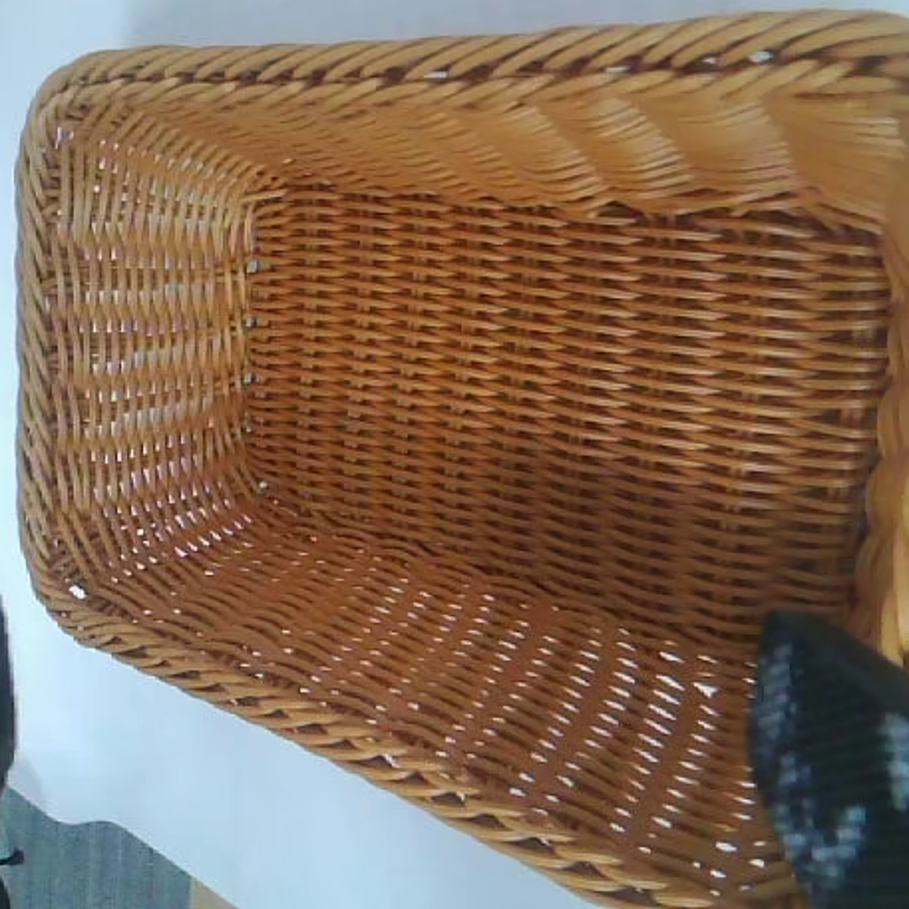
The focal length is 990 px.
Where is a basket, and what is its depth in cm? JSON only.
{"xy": [470, 370], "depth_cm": 32.3}
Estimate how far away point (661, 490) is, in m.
0.292
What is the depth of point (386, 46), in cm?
23.8
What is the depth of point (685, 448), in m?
0.285
